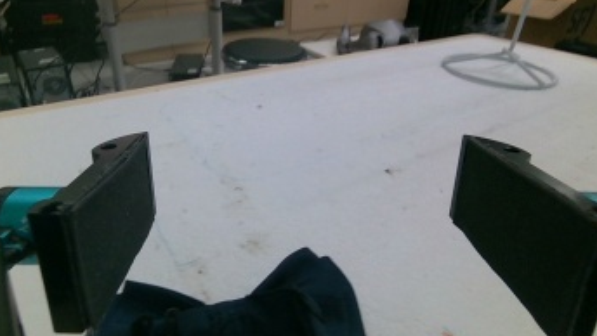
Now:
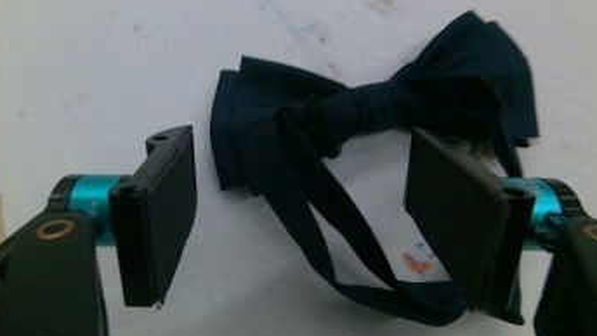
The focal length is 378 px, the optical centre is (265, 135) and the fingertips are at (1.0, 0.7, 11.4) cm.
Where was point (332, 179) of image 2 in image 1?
out of view
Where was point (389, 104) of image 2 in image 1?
[236, 317]
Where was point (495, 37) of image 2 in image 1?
[325, 268]
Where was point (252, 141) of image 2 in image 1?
out of view
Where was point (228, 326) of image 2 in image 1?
out of view
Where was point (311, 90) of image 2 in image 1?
[174, 304]
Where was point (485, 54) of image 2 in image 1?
[315, 279]
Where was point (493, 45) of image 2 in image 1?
[323, 274]
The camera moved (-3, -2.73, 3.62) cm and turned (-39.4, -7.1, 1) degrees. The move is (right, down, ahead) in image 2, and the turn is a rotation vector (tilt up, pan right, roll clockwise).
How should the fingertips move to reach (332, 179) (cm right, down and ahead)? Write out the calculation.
Same point in image 1: out of view, so can't triangulate
Estimated depth ~ 10.4 cm
Right of the camera = (x - centre x) * depth / focal length = (332 - 265) * 10.4 / 378 = 1.8 cm
Down from the camera = (y - centre y) * depth / focal length = (179 - 135) * 10.4 / 378 = 1.2 cm
From the fingertips = (right, down, depth) - fingertips = (1.8, 1.2, 10.4) - (1.0, 0.7, 11.4) = (0.8, 0.5, -1.0) cm
Would closing now pinch that exact spot? yes
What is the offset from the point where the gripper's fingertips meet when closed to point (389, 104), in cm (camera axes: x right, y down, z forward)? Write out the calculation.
Same point in image 1: (236, 317)
Lens distortion: small
Corrected for the turn = (236, 317) rotated by (39.4, 7.1, -1) degrees = (286, 43)
Disparity in x = 286 - 389 = -103 px
Pixels from centre = 286 - 265 = 21 px
Depth = (focal length * move right - pixels from centre * move ahead) / disparity = (378 * (-3) - 21 * 3.62) / (-103) = (-1134 - 76.02) / (-103) = -1210.02 / (-103) = 11.7 cm
Right of the camera = (x - centre x) * depth / focal length = (389 - 265) * 11.7 / 378 = 3.8 cm
Down from the camera = (y - centre y) * depth / focal length = (104 - 135) * 11.7 / 378 = -1.0 cm
From the fingertips = (right, down, depth) - fingertips = (3.8, -1.0, 11.7) - (1.0, 0.7, 11.4) = (2.8, -1.7, 0.3) cm
Would closing now pinch that exact spot? maybe
